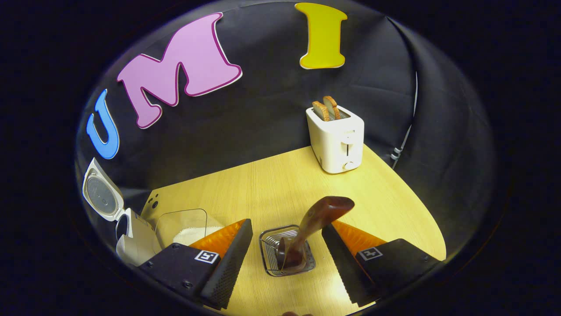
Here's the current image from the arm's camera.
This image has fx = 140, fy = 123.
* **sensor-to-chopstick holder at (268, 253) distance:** 0.189 m.
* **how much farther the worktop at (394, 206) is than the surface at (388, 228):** 0.036 m.
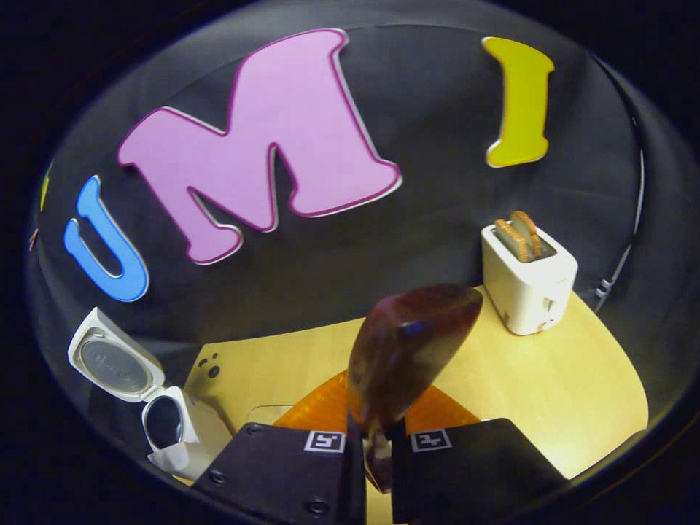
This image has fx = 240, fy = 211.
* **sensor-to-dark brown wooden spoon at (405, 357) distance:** 0.057 m.
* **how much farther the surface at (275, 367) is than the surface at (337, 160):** 0.241 m.
